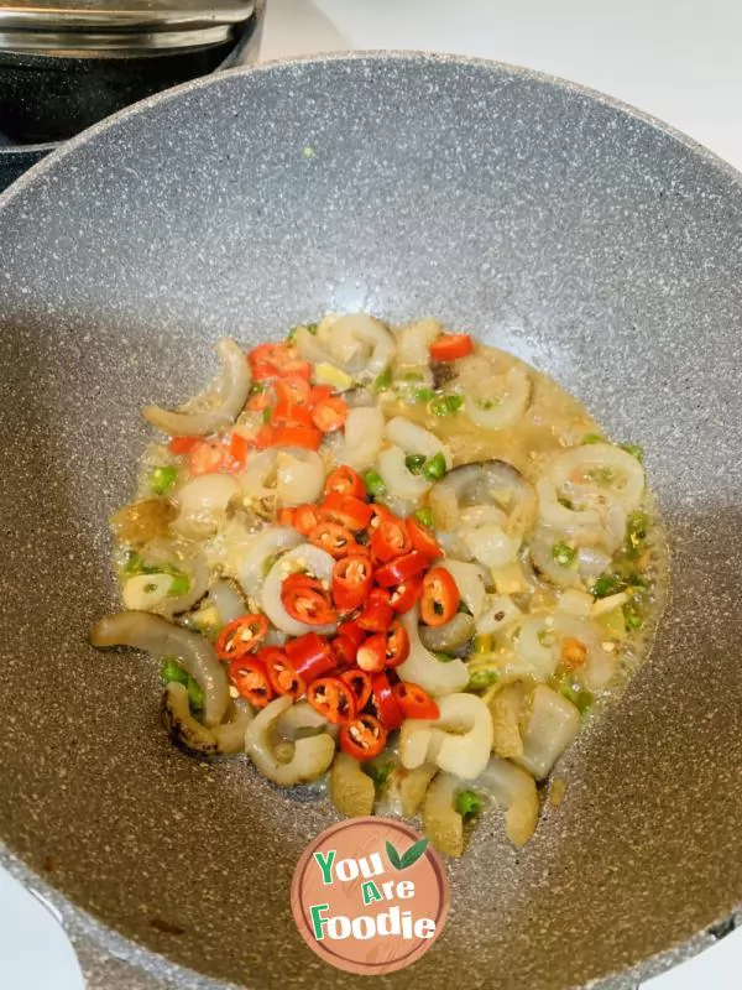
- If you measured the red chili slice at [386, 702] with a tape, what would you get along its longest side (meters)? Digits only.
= 0.019
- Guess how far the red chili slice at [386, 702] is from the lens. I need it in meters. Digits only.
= 0.422
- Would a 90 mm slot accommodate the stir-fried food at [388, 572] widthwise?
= no
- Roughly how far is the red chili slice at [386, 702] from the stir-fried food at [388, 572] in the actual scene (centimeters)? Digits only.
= 4.4
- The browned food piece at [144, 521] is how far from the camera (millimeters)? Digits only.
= 457
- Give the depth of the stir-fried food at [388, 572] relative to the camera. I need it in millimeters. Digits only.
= 437
